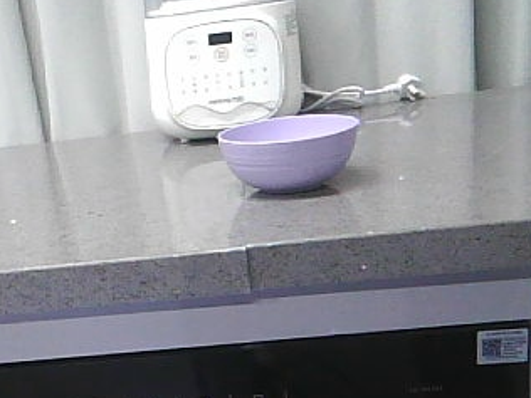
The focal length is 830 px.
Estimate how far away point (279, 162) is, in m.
0.758
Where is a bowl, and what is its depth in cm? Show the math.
Position in the image: (283, 155)
Endpoints: (225, 159), (351, 149)
Size in the image = sqrt((351 - 225)**2 + (159 - 149)**2) = 126 px
Actual size ~ 11.5 cm
Depth = focal length * actual size / size in the image = 830 * 11.5 / 126 = 75.8 cm
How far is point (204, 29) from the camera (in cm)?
104.0
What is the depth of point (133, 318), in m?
0.703
